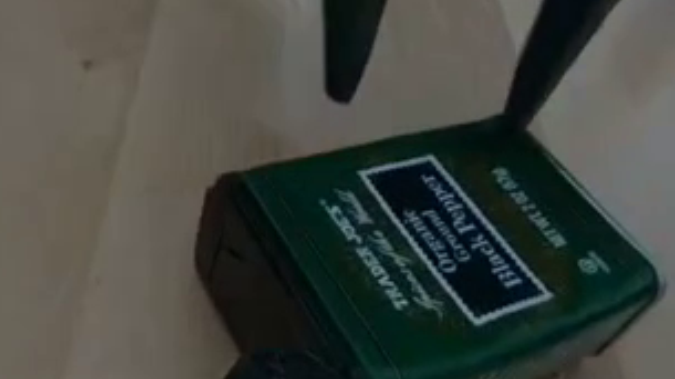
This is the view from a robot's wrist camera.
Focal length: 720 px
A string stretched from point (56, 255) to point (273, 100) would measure 8.9 cm.
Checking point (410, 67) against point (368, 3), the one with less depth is point (368, 3).
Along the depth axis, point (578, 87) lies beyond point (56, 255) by 11.9 cm.
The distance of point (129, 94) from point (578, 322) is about 13.4 cm.
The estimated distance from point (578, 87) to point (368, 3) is 12.3 cm.
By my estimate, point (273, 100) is 22.3 cm from the camera.
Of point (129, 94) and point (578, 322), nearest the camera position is point (578, 322).
